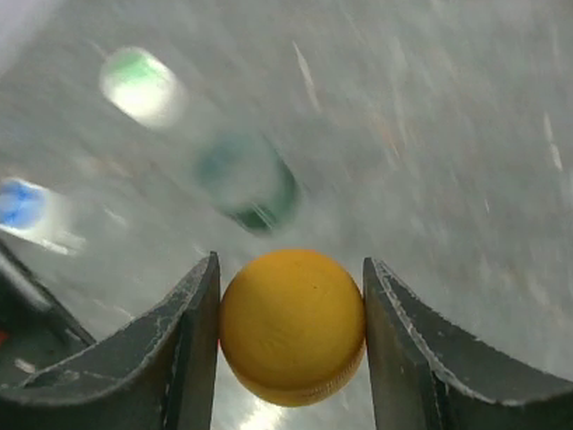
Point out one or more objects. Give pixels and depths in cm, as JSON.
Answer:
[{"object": "orange cap", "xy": [292, 334], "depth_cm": 13.7}]

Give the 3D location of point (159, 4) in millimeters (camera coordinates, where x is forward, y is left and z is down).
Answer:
(616, 145, -239)

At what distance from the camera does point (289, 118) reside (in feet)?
1.68

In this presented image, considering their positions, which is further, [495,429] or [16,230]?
[16,230]

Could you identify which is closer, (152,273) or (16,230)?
(152,273)

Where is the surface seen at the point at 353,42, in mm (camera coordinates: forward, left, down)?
(517, -65, -165)

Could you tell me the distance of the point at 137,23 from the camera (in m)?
0.62

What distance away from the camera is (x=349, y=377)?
14.2 centimetres

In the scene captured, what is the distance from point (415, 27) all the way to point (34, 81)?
0.44 meters

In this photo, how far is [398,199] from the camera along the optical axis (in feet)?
1.49

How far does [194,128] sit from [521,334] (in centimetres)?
27.4

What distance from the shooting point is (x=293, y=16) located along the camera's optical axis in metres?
0.55

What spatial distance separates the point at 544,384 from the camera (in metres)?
0.07

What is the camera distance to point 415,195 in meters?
0.45

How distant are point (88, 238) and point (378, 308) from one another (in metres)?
0.48

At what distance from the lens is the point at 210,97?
0.55m

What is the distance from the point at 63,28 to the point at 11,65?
0.08m

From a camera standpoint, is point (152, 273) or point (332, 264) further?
point (152, 273)
